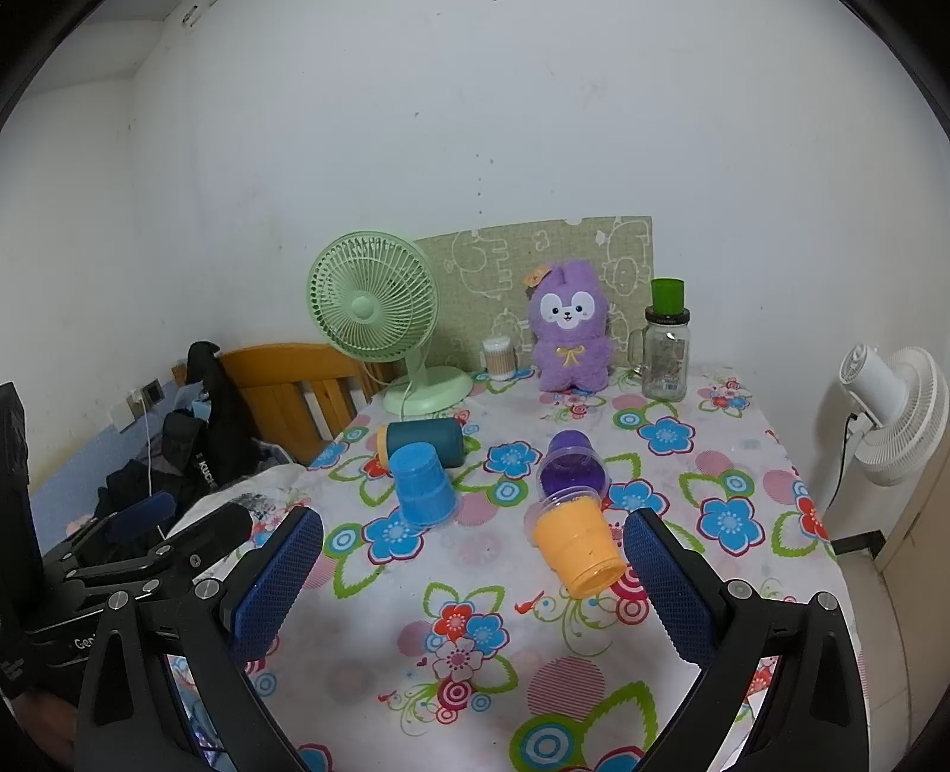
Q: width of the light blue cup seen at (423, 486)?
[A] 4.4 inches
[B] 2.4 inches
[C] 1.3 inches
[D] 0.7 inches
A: B
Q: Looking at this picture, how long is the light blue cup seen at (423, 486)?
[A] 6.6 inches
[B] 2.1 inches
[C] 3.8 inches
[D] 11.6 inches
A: C
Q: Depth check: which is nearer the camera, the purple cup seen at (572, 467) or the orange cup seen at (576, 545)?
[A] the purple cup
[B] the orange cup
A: B
